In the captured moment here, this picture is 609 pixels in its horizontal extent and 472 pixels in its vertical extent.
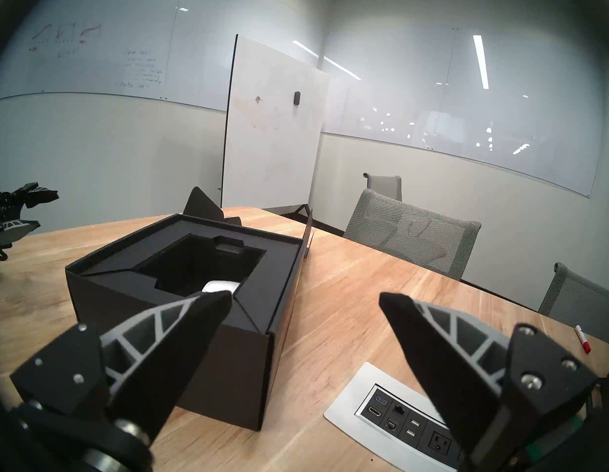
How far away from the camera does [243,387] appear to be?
0.208m

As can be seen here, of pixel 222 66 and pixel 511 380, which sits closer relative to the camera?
pixel 511 380

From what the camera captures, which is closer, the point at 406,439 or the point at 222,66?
the point at 406,439

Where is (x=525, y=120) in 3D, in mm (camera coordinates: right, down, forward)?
(1836, -950, 1585)

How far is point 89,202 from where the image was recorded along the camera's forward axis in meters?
1.489

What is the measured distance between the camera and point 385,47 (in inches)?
86.13

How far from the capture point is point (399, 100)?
2236mm

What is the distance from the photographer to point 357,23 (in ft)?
7.555

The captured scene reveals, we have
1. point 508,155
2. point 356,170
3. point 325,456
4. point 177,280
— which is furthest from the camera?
point 356,170

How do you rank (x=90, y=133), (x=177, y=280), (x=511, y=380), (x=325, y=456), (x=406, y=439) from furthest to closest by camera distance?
(x=90, y=133) > (x=177, y=280) > (x=406, y=439) > (x=325, y=456) > (x=511, y=380)

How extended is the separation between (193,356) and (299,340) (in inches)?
13.00

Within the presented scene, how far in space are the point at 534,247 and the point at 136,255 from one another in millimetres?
2604

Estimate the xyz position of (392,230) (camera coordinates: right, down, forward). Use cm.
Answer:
(32.9, -2.0, 88.5)

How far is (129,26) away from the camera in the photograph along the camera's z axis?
1.206 meters

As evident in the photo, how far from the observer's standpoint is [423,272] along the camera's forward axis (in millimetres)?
720

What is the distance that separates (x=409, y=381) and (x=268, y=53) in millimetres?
2342

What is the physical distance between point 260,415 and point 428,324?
8.93 inches

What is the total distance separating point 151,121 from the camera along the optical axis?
1.621m

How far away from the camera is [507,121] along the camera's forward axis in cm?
168.2

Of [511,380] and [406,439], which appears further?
[406,439]

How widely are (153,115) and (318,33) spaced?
2.125 m

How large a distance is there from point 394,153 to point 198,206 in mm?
2382

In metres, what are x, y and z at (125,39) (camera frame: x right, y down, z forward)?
(-1.231, -1.339, 1.233)
